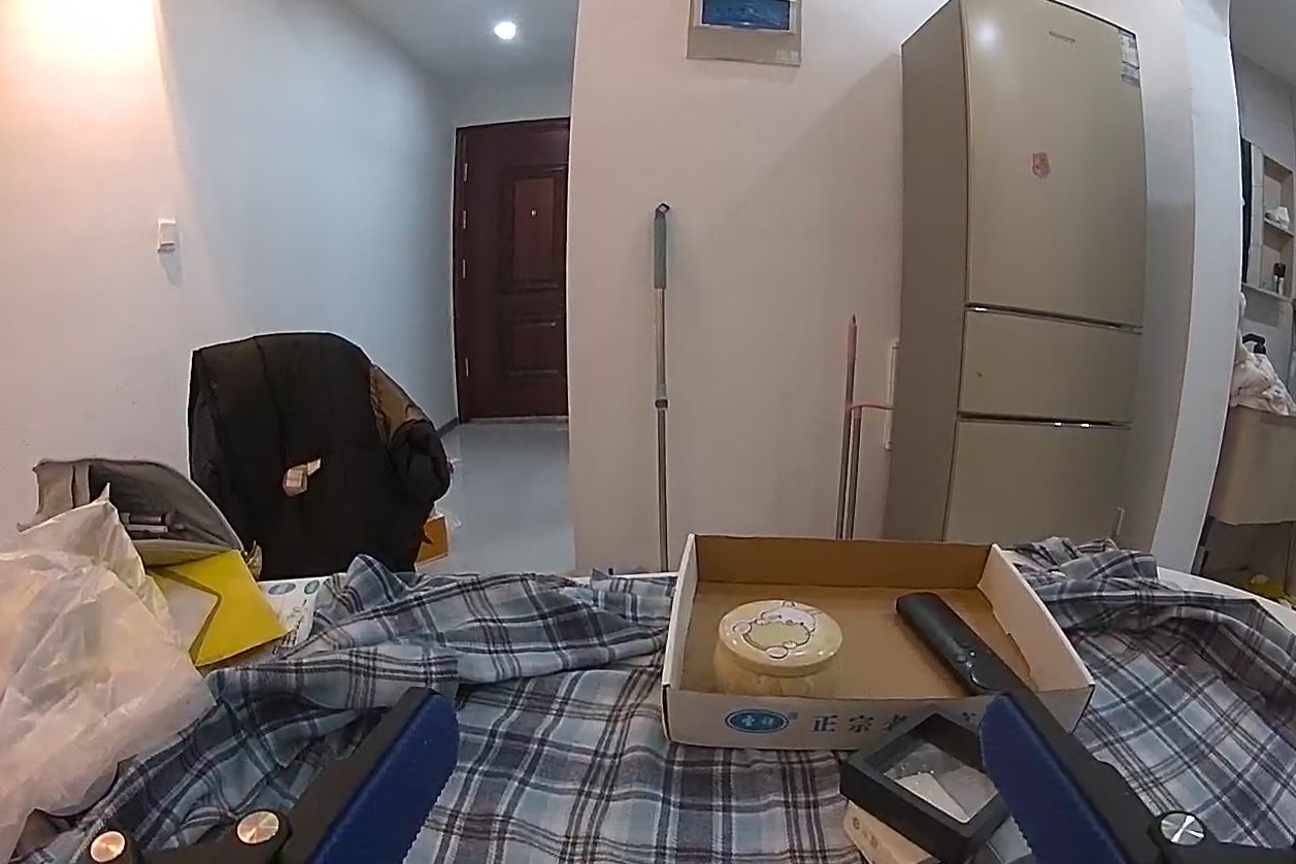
How far are the black remote at pixel (946, 638) and the jacket-draped chair at pixel (308, 429) from each other?
A: 650.5 cm
B: 138.5 cm
C: 300.2 cm
D: 1409.6 cm
Answer: B
Let's figure out how wide the round tin at pixel (783, 638) is.
A: 3.6 cm
B: 6.6 cm
Answer: B
Is the jacket-draped chair at pixel (308, 429) or is the box at pixel (1033, 628) the farther one from the camera?
A: the box
B: the jacket-draped chair
Answer: B
